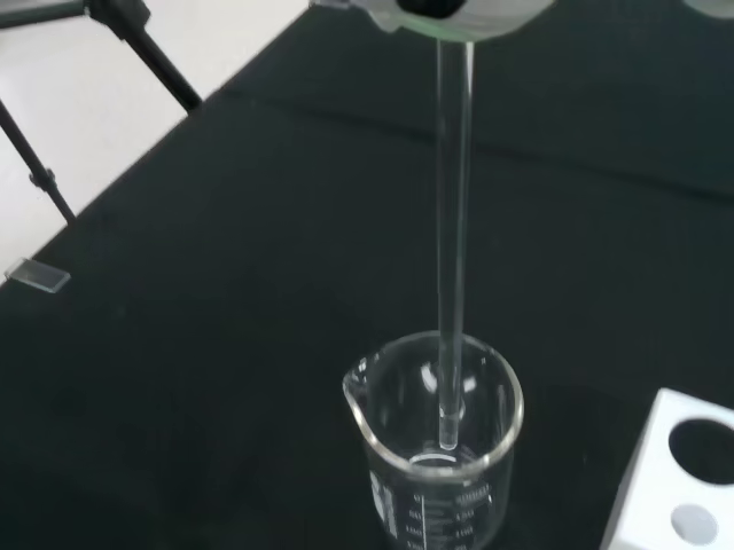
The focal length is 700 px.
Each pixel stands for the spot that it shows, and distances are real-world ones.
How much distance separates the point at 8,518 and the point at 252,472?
127mm

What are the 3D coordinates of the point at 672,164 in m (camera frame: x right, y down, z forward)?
(0.218, -0.081, 0.510)

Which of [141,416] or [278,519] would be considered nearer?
[278,519]

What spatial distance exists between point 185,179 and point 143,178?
0.110 ft

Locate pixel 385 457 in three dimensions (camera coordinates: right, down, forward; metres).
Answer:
(0.006, 0.069, 0.266)

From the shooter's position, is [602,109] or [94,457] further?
[602,109]

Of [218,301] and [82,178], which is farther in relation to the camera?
[82,178]

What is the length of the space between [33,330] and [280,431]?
0.186m

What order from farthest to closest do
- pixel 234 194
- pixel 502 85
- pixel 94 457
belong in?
1. pixel 502 85
2. pixel 234 194
3. pixel 94 457

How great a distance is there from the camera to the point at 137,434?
15.42 inches

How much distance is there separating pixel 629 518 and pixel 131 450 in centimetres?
25.9

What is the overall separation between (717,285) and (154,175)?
0.409 metres

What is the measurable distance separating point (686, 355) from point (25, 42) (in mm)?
2285

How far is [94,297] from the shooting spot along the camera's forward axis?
0.468 m

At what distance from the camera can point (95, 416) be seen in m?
0.403

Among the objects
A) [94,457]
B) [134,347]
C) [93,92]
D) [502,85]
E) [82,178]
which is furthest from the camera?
[93,92]

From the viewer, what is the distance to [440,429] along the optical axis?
33.0 centimetres

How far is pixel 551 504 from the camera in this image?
0.345 meters

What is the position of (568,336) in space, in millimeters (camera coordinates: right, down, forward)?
(116, 36, 413)

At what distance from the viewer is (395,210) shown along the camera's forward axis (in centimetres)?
50.2

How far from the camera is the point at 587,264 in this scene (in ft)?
1.481

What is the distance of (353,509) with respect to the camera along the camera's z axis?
351 mm

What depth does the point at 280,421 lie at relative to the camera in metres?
0.390
